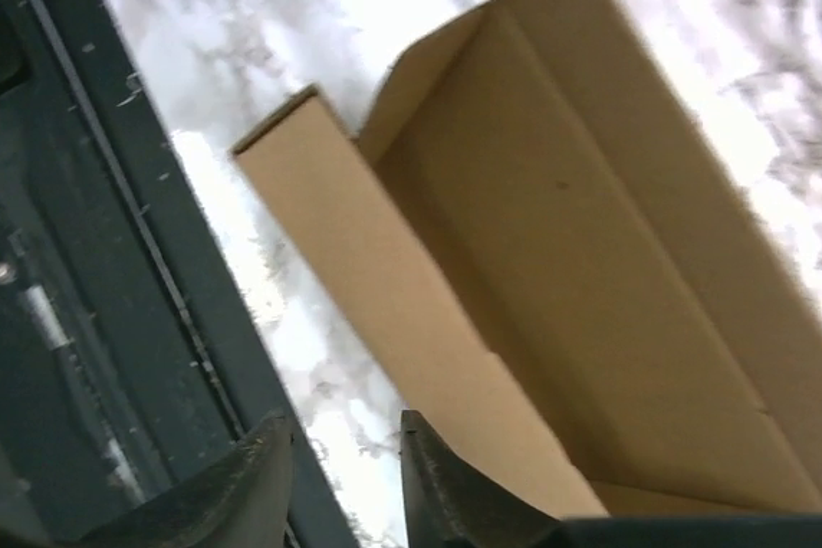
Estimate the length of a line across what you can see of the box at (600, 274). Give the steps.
Actual size ≈ 9.9 cm
Edge pixels: (405, 400), (734, 189)
Apparent size = √((734 − 405)² + (400 − 189)²) = 391 px
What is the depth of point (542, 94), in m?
0.161
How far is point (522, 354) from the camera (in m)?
0.267
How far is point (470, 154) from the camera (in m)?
0.207
